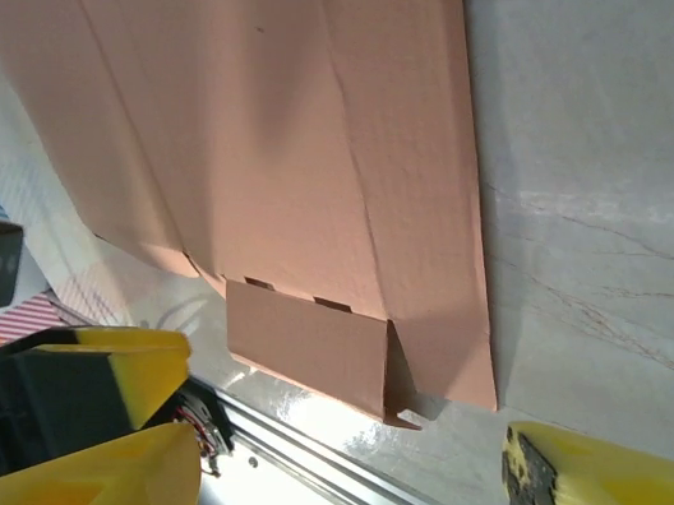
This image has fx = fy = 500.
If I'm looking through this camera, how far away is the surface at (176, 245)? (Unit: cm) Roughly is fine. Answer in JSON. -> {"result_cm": 31}
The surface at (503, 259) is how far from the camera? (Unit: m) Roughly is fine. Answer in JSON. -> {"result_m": 0.16}
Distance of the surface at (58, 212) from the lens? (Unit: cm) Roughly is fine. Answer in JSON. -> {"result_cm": 46}
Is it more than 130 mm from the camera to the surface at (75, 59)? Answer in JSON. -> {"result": true}
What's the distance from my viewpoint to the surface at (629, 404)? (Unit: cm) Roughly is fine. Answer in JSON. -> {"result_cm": 15}
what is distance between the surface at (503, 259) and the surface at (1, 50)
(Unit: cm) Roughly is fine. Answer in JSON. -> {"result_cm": 36}
